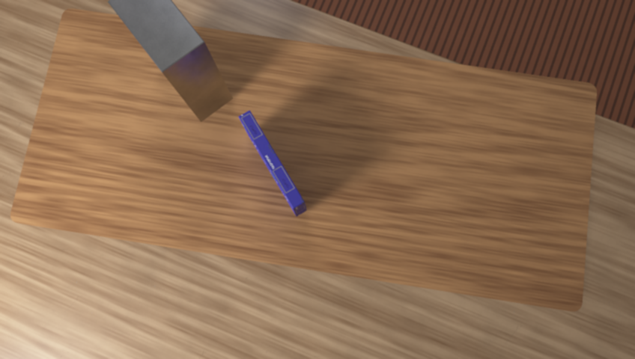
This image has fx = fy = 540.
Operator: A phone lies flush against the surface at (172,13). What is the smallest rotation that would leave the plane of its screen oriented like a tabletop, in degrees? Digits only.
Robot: 0
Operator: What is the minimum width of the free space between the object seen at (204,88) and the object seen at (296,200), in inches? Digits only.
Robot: 1.8
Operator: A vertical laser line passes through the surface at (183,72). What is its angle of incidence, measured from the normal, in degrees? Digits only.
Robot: 90
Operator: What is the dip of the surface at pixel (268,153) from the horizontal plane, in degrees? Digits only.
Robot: 0
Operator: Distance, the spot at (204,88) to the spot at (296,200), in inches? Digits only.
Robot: 5.9
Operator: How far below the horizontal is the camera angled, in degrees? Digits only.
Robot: 80
